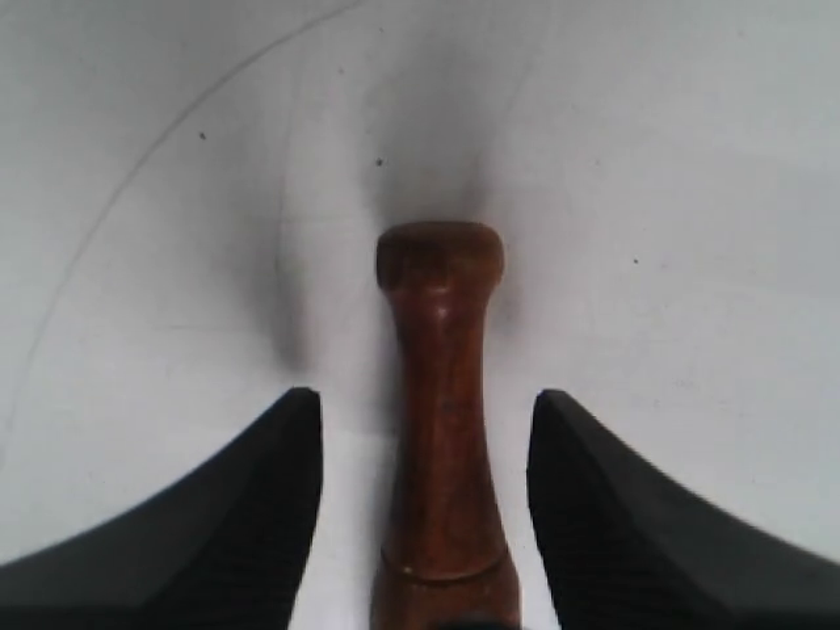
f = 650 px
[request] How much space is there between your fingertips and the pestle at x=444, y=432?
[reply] 1.0 cm, roughly.
